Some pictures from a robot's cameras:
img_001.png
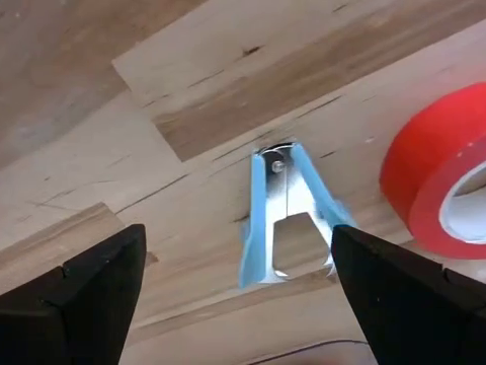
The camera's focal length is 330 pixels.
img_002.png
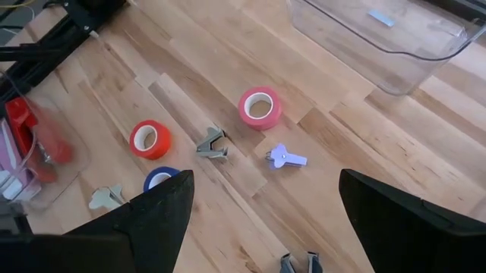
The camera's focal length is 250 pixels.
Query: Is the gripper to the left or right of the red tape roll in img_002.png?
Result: right
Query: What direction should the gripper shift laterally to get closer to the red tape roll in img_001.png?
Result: right
